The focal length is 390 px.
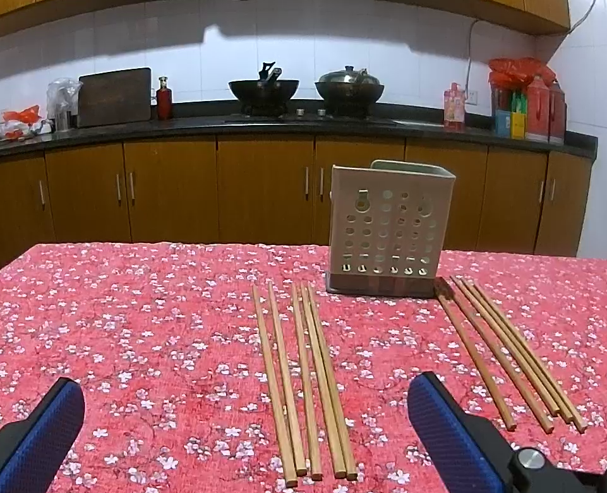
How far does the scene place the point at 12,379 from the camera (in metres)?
0.249

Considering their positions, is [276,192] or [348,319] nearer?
[348,319]

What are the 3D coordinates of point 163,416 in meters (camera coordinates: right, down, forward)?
(-0.096, 0.121, 0.244)

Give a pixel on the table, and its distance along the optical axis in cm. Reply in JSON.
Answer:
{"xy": [134, 362], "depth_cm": 29.9}

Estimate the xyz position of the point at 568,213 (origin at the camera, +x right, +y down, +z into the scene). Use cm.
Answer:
(143.7, -19.2, 174.2)

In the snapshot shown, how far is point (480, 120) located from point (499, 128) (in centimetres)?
15.9

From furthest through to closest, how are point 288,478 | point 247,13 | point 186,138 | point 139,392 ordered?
point 247,13 → point 186,138 → point 139,392 → point 288,478

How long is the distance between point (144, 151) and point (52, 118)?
0.865 metres

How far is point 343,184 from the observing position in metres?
0.397

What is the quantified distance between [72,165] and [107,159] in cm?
16.3

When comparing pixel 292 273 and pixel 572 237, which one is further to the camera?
pixel 572 237

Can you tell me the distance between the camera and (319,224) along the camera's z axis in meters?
1.617

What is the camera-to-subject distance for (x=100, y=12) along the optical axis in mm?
1659

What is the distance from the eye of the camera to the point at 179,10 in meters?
1.732

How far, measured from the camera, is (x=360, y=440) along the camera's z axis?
0.239 m

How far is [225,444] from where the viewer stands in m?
0.228

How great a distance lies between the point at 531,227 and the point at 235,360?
1.891 meters

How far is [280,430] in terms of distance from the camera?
241mm
